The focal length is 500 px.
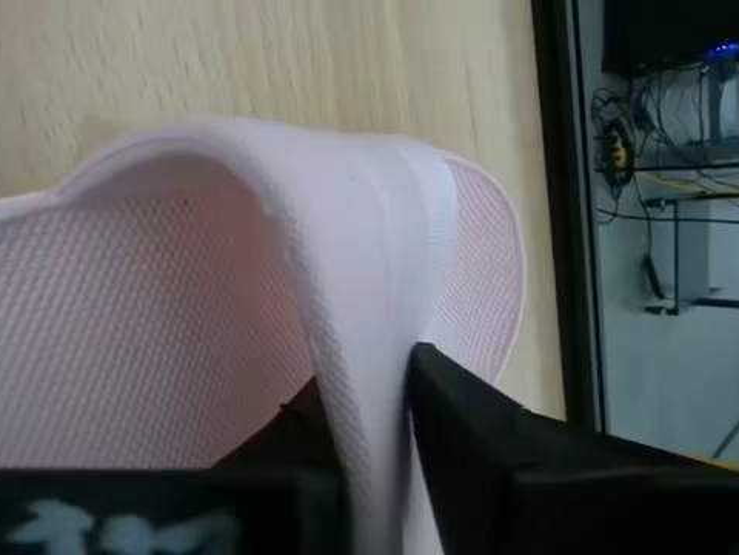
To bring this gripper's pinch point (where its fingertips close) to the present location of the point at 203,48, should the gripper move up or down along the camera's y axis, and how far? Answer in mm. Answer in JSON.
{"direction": "up", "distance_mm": 99}

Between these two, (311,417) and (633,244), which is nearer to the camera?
(311,417)

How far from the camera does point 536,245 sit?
0.314 meters

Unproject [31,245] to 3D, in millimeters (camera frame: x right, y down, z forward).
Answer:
(-84, -8, 117)

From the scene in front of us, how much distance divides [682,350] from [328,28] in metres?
3.183

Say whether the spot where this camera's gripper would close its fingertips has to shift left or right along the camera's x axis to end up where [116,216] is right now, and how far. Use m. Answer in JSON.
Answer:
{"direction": "left", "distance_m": 0.070}

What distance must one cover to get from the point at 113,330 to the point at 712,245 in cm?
313.8

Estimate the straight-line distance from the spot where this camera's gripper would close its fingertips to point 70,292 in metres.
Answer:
0.083

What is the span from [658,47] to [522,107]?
218.0cm

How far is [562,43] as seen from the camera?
30.0cm

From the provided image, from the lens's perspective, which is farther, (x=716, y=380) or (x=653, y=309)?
(x=716, y=380)

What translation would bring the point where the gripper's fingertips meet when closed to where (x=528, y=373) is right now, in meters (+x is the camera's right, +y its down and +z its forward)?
(0.095, 0.041, 0.206)

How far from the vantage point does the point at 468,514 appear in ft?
0.235

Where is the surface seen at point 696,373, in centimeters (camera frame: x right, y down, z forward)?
(188.4, 55.7, 298.2)

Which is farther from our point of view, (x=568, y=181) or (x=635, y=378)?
(x=635, y=378)

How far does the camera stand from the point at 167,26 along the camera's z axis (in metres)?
0.160

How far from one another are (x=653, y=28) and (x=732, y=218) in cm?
99.5

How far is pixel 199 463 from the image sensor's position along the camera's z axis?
0.477 feet

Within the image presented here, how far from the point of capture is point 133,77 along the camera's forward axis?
15.4 cm

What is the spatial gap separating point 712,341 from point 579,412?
3312mm

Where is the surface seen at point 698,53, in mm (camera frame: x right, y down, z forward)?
(1237, -847, 1954)

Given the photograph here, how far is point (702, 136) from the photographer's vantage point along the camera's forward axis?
2.322 m

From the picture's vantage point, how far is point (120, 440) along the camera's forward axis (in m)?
0.133

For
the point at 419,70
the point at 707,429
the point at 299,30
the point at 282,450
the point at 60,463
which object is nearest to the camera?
the point at 282,450

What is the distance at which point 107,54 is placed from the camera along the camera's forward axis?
0.148 m

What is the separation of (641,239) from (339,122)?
256.4cm

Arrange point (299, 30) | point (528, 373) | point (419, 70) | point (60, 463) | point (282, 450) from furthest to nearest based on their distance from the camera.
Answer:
point (528, 373), point (419, 70), point (299, 30), point (60, 463), point (282, 450)
